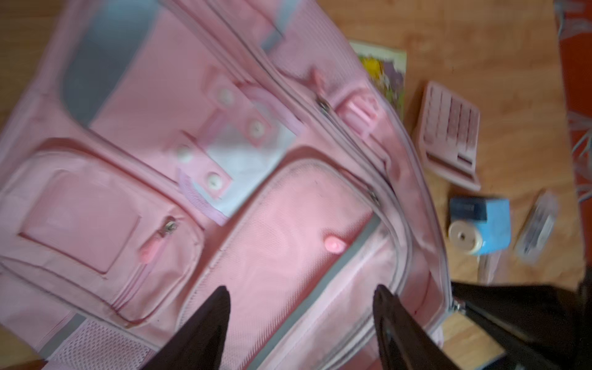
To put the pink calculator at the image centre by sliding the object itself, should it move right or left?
left

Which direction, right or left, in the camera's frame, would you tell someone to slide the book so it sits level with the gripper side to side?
left

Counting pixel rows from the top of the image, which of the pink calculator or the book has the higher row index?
the pink calculator

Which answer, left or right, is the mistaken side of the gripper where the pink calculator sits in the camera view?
left

